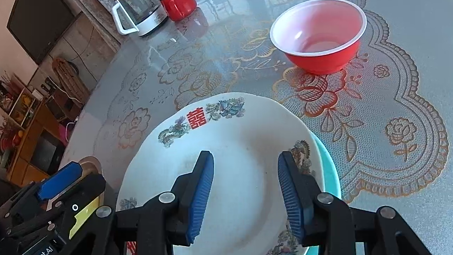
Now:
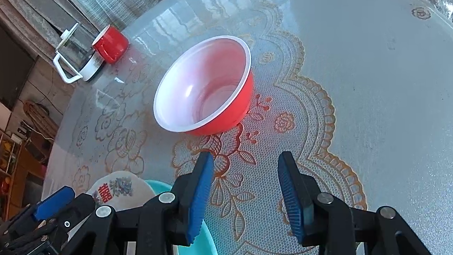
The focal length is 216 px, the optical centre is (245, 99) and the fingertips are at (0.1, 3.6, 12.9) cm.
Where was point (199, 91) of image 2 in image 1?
[304, 39]
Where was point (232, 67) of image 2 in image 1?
[338, 25]
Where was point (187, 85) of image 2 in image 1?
[297, 30]
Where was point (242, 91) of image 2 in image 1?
[357, 40]
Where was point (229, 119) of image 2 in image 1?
[339, 61]
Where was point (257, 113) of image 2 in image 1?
[357, 63]
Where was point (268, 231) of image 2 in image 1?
[377, 151]
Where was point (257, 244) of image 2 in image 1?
[368, 164]
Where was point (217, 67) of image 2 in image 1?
[322, 23]
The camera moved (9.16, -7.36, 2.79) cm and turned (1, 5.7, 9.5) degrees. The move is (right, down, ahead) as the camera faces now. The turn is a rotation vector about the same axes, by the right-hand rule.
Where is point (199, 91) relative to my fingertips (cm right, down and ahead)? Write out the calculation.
Same point in image 1: (304, 39)
Lens distortion: small
Without the rotation = (304, 39) rotated by (-1, -5.7, -9.5) degrees = (271, 37)
Shift in x = 271 − 199 = 72 px
Pixels from centre = 271 − 245 = 26 px
Depth = (focal length × move right − pixels from centre × move ahead) ÷ shift = (216 × 9.16 − 26 × 2.79) ÷ 72 = (1978.56 − 72.54) ÷ 72 = 1906.02 ÷ 72 = 26.5 cm
Right of the camera = (x − centre x) × depth ÷ focal length = (199 − 245) × 26.5 ÷ 216 = -5.6 cm
Down from the camera = (y − centre y) × depth ÷ focal length = (91 − 99) × 26.5 ÷ 216 = -1.0 cm
Offset = (right, down, depth) − fingertips = (-5.6, -1.0, 26.5) − (0.1, 3.6, 12.9) = (-5.7, -4.6, 13.6) cm
Between the fingers? no
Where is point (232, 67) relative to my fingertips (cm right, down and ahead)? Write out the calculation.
Same point in image 1: (338, 25)
Lens distortion: too large to triangulate
Estimated depth ≈ 23.7 cm
Right of the camera = (x − centre x) × depth ÷ focal length = (232 − 245) × 23.7 ÷ 216 = -1.4 cm
Down from the camera = (y − centre y) × depth ÷ focal length = (67 − 99) × 23.7 ÷ 216 = -3.5 cm
Offset = (right, down, depth) − fingertips = (-1.4, -3.5, 23.7) − (0.1, 3.6, 12.9) = (-1.5, -7.1, 10.8) cm
Between the fingers? no
